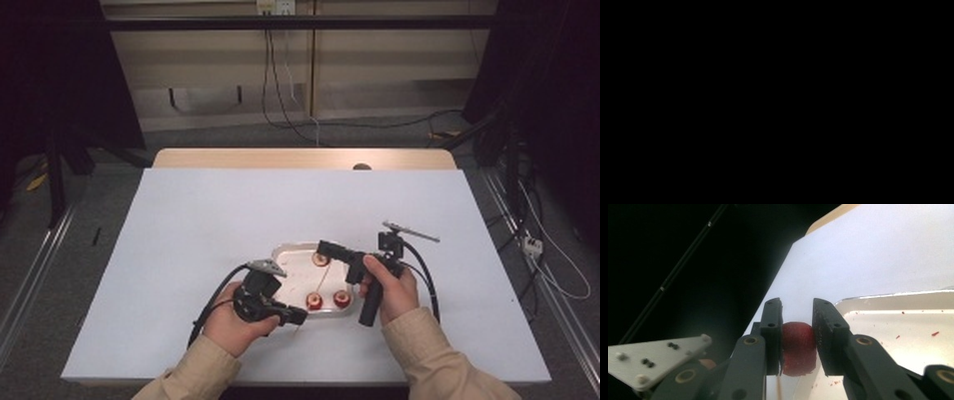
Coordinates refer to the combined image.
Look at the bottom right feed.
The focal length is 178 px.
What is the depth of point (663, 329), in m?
0.939
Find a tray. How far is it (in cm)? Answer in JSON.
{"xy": [894, 299], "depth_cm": 16.9}
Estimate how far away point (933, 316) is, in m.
0.145
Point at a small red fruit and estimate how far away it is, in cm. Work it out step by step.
Position in the image: (798, 348)
Edge pixels: (798, 321), (800, 375)
Span in pixels = sqrt((800 - 798)^2 + (375 - 321)^2) = 54 px
True span ≈ 3.0 cm
Depth = focal length * true span / span in pixels = 178 * 3.0 / 54 = 9.9 cm
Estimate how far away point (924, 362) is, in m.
0.133
